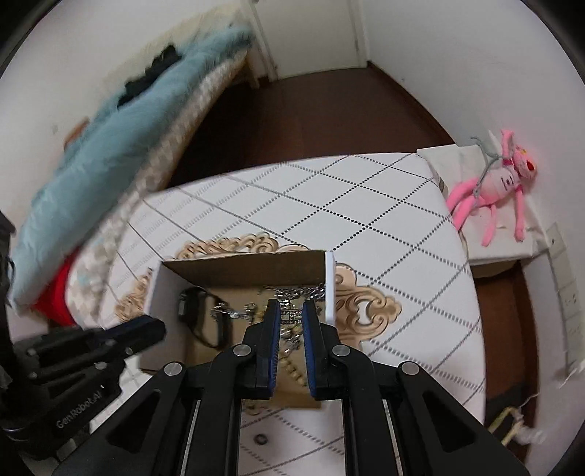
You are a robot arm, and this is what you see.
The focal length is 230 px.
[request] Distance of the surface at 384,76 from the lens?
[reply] 127.2 cm
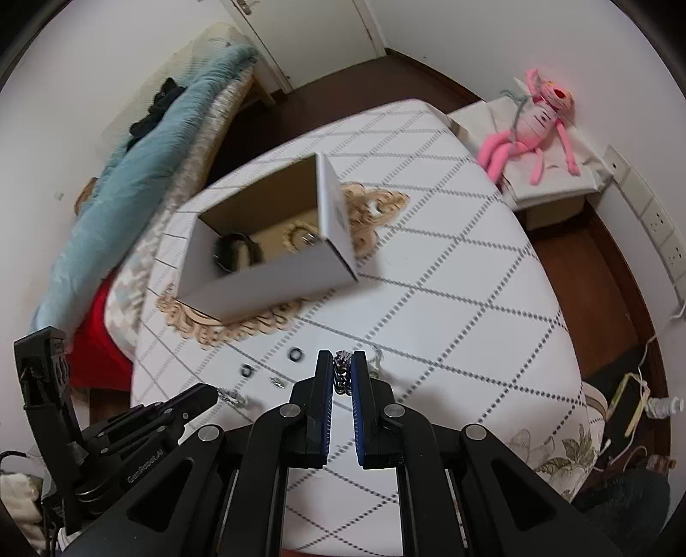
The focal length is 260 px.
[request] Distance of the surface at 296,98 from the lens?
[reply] 161.0 cm
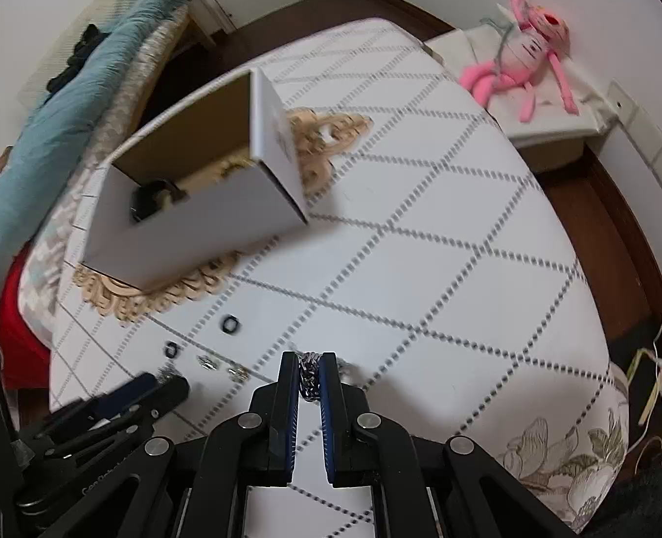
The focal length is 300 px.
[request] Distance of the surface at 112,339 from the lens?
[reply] 23.4 cm
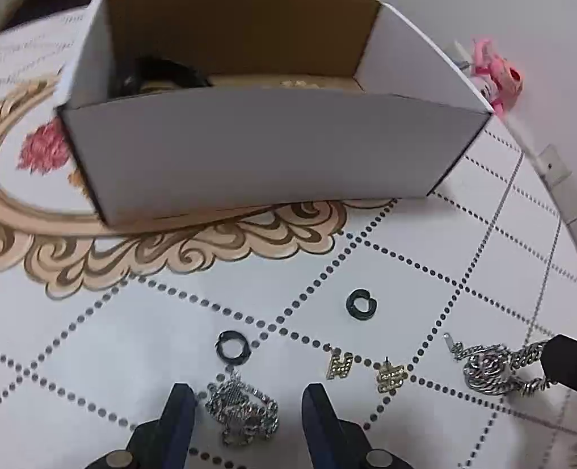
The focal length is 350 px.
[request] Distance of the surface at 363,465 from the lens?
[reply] 6.9 cm
